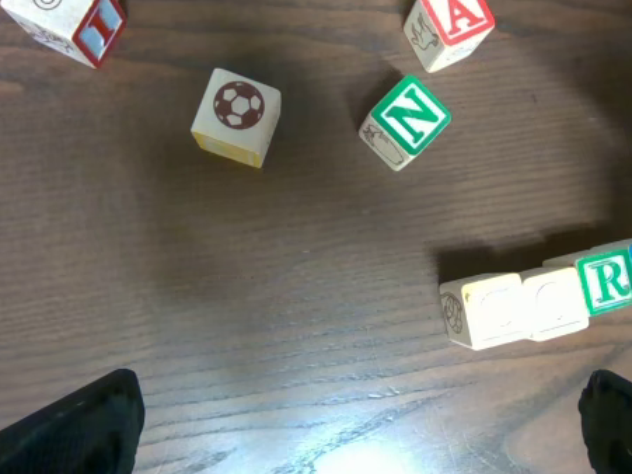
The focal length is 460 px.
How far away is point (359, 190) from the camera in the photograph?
0.230 m

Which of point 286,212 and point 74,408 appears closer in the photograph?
point 74,408

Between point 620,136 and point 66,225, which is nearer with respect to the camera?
point 66,225

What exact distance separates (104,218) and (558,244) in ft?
0.755

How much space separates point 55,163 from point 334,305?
14.5 cm

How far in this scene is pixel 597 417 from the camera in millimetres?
82

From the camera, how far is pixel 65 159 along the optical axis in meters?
0.220

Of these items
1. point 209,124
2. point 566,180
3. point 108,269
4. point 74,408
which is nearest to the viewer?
point 74,408

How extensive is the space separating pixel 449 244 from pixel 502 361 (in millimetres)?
67

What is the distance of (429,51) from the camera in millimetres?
223

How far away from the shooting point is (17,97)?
0.221 meters

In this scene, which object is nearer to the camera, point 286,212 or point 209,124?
point 209,124

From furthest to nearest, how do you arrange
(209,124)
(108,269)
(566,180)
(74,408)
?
(566,180)
(108,269)
(209,124)
(74,408)

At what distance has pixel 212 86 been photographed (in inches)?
7.77

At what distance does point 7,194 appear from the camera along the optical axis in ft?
0.712

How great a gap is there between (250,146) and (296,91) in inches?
2.08

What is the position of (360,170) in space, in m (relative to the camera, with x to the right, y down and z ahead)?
(0.023, -0.034, 0.231)

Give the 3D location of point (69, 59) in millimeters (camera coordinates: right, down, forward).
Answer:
(-116, -84, 224)

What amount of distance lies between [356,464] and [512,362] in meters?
0.094

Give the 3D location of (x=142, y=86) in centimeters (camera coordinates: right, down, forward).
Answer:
(-8.3, -7.2, 22.6)

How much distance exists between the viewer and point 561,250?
0.776ft

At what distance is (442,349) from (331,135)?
0.122 metres

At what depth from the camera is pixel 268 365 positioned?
0.219m
